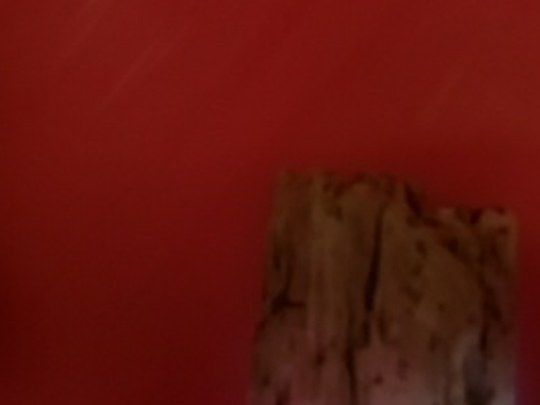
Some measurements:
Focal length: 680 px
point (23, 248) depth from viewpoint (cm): 10
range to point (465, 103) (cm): 9
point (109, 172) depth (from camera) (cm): 10
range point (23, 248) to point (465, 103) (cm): 7
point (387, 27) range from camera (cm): 9
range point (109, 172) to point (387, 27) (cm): 5
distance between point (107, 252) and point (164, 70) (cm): 3
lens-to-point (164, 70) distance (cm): 10
